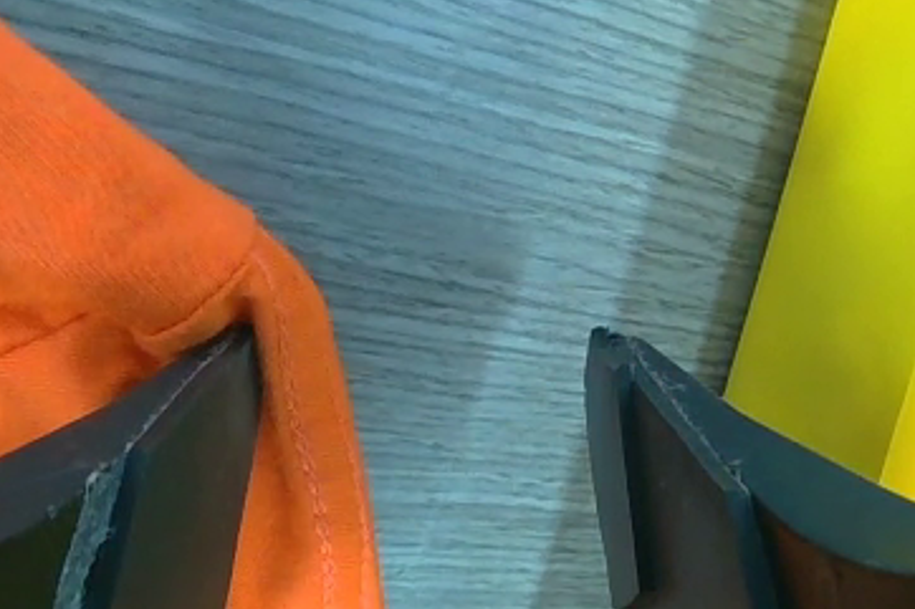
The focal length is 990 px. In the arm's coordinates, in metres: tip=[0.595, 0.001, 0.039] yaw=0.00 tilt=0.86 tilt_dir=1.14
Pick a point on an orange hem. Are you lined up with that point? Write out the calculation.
Orange hem: pixel (312, 468)
Spot straight below the gripper: (379, 338)
Error right in the picture: about -0.014 m
Error up in the picture: about -0.018 m
Picture right, in the arm's axes = (cos(yaw), sin(yaw)) = (cos(0.00), sin(0.00)) = (1.000, 0.000)
Picture up, in the arm's axes = (-sin(yaw), cos(yaw)) = (0.000, 1.000)
Move = error right * picture right + error up * picture up = -0.014 * (1.000, 0.000) + (-0.018) * (0.000, 1.000) = (-0.014, -0.018) m
Target = tip + move = (0.595, 0.001) + (-0.014, -0.018) = (0.581, -0.017) m
Length of the move = sqrt((-0.014)^2 + (-0.018)^2) = 0.023 m
Lined up (within 0.02 m)? 0.023 >= 0.02, so no
